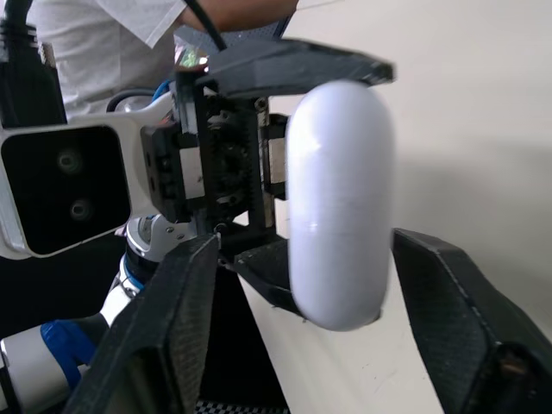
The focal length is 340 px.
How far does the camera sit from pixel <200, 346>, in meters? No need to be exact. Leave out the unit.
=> 0.07
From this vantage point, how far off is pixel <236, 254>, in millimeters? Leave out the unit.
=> 146
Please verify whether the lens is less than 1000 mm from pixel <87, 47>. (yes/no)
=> yes
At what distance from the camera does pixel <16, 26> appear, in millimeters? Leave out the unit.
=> 132
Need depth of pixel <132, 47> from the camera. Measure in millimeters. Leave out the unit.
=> 721
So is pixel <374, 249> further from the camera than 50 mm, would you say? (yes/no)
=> yes
